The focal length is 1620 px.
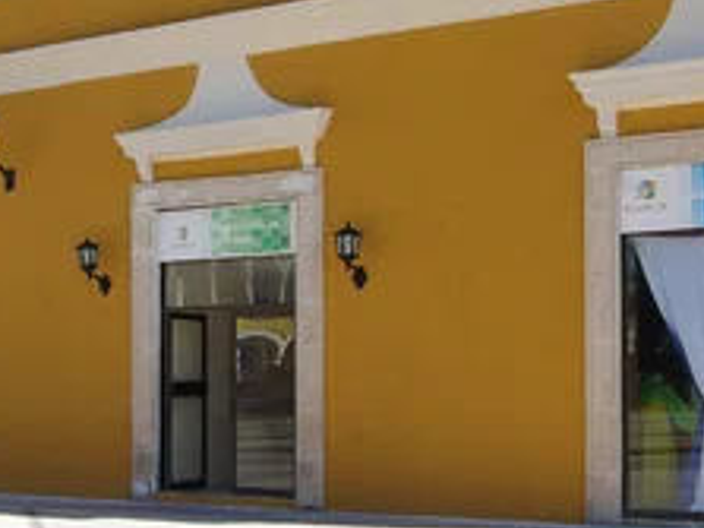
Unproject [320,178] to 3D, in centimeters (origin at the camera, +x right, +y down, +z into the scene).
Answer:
(-27, -73, 1405)

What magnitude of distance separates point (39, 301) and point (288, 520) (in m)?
3.89

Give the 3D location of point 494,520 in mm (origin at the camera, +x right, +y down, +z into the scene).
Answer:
(1076, 1965, 12983)

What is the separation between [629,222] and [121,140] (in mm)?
5056

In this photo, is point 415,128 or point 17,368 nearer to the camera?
point 415,128

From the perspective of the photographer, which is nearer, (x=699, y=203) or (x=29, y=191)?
(x=699, y=203)

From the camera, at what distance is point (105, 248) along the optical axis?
50.6ft

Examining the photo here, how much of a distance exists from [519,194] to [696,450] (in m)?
2.30

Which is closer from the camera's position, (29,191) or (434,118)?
(434,118)

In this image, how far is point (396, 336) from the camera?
44.5 feet

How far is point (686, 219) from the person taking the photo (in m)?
12.3

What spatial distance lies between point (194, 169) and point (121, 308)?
1547mm

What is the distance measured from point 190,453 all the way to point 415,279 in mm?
3147

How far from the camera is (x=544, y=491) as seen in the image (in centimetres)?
1280

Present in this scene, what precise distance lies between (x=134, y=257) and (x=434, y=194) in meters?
3.28

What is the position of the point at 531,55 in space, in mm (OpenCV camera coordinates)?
(1402, -1638, 12915)

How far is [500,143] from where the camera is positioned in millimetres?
13032

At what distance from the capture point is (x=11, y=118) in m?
16.2

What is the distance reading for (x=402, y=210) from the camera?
13.6 metres

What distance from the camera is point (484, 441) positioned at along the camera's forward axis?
13088 millimetres

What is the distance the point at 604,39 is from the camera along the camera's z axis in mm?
12610
